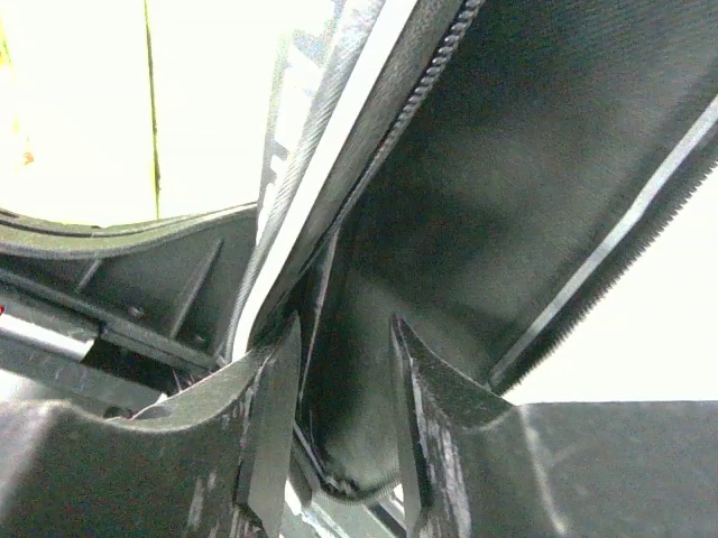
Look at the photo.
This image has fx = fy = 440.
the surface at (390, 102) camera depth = 9 cm
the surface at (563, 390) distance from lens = 15 cm
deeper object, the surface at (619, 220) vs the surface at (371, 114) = The surface at (619, 220)
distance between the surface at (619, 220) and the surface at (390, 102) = 8 cm
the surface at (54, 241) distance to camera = 16 cm
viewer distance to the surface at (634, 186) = 12 cm
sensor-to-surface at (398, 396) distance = 12 cm
